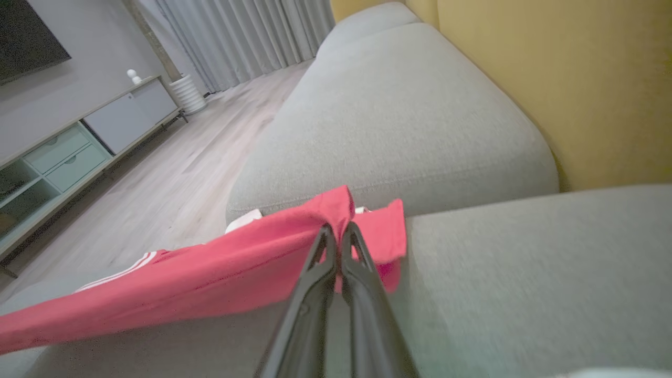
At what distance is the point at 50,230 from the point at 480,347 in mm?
2557

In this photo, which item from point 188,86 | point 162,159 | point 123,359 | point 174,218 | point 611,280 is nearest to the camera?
point 611,280

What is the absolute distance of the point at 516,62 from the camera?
0.442m

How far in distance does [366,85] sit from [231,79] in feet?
11.394

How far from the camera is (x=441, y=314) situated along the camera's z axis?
17.7 centimetres

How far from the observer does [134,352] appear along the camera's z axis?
0.755ft

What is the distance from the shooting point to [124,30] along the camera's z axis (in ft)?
8.007

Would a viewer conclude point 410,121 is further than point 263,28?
No

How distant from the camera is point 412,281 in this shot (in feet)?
0.668

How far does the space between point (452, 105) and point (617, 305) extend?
370 mm

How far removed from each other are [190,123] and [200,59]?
49.81 inches

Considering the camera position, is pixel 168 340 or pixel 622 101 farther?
pixel 622 101

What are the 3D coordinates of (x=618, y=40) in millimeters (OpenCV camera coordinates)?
(283, -170, 238)

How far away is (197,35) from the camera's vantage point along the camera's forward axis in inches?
122.05

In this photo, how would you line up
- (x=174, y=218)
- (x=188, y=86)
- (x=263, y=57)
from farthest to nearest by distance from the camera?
(x=263, y=57) > (x=188, y=86) > (x=174, y=218)

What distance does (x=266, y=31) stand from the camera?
9.812ft

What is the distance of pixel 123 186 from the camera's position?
1.839m

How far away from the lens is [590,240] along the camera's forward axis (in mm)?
191

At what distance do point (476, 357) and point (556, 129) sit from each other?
36.7cm

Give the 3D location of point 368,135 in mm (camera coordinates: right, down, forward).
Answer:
(54, -126, 437)

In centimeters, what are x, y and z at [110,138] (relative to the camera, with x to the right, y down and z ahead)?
(-171.8, -54.0, 191.4)

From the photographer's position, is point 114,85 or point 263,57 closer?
point 114,85

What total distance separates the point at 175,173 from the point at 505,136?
1.860m
